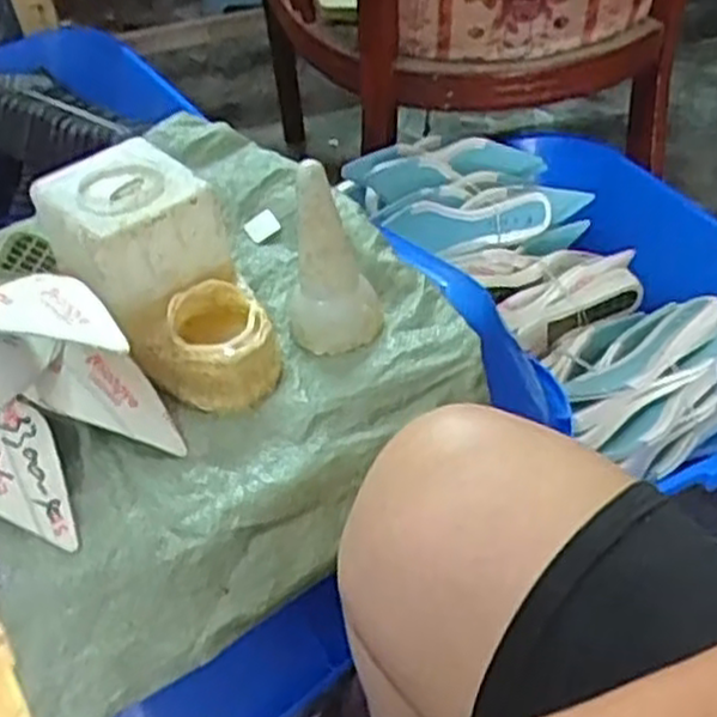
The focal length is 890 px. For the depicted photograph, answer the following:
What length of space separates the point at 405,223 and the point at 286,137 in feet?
2.164

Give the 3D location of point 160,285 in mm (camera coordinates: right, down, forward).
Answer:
(-143, -53, 649)

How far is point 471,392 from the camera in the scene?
0.672 m

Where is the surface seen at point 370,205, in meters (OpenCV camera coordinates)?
(0.015, -0.192, 1.131)

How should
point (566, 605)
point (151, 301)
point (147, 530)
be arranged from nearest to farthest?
point (566, 605)
point (147, 530)
point (151, 301)

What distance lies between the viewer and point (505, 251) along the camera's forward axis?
1.086 meters

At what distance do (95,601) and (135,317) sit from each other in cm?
20.6

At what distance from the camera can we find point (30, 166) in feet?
4.564

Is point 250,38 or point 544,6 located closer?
point 544,6

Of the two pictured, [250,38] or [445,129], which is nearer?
[445,129]

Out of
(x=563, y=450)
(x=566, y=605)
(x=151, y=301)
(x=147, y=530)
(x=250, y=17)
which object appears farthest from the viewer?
(x=250, y=17)

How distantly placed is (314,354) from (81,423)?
0.178 metres

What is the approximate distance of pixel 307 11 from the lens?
1.228 meters

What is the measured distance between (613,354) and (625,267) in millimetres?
141

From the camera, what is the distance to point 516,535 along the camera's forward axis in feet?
1.480

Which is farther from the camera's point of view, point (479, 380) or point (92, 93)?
point (92, 93)

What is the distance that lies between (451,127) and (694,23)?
2.001ft

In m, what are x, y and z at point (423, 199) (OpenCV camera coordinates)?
(0.078, -0.192, 1.091)

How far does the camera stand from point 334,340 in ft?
2.220

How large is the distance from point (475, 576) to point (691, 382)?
570mm

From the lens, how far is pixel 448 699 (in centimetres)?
45.1

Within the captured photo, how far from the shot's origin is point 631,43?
117.5 cm

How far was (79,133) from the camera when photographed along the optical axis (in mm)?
1348
